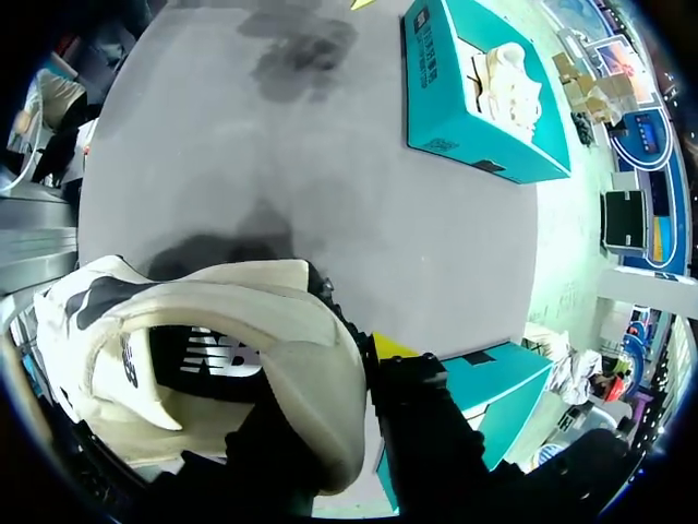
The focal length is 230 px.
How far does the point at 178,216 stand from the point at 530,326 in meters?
1.89

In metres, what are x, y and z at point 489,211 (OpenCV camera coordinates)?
(0.252, -0.075, 0.376)

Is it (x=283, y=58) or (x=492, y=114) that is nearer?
(x=283, y=58)

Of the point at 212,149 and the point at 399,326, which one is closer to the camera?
the point at 212,149

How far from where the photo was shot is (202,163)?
254mm

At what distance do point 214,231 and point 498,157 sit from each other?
42.8 cm

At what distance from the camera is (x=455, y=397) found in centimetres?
26.1

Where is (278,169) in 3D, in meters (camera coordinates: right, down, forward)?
(-0.100, -0.109, 0.283)

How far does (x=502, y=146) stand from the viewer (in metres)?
0.25

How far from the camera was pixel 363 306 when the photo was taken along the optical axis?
1.078ft

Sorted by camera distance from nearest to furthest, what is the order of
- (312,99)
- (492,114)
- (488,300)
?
1. (312,99)
2. (492,114)
3. (488,300)

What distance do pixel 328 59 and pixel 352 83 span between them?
65 mm

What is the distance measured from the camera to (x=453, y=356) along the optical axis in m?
0.38

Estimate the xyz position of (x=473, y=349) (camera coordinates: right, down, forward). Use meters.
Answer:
(0.245, 0.201, 0.396)

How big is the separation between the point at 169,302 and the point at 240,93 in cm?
33.1

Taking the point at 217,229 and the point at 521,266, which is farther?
the point at 521,266

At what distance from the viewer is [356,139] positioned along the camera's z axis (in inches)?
12.03

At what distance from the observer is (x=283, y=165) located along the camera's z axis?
284 millimetres

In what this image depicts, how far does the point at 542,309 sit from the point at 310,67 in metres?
2.42

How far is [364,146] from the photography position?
0.31 m

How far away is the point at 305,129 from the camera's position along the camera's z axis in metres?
0.29

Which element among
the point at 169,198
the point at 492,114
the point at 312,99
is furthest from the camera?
the point at 492,114

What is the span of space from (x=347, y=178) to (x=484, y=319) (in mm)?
369
